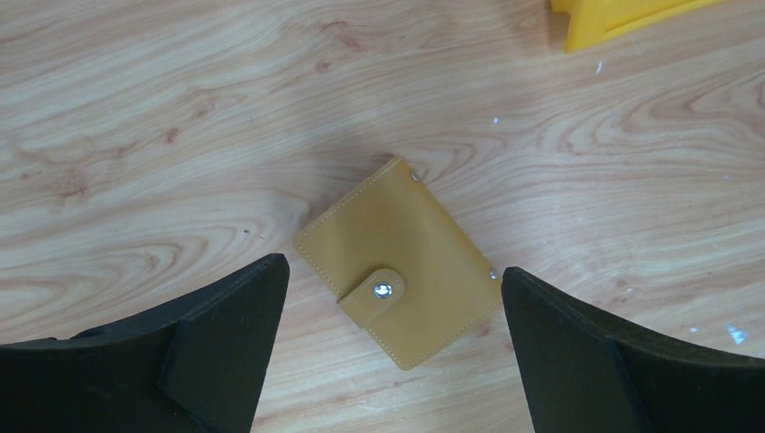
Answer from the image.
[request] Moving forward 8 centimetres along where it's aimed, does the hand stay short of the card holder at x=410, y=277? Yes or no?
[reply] No
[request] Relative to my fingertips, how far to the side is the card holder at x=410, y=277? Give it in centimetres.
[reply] Right: 1.2 centimetres
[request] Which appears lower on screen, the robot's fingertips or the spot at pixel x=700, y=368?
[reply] The spot at pixel x=700, y=368
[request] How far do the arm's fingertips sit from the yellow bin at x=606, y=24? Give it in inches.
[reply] 6.2 inches
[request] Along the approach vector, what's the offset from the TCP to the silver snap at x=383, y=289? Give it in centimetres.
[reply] 2.7 centimetres
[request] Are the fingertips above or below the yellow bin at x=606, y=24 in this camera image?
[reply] Below
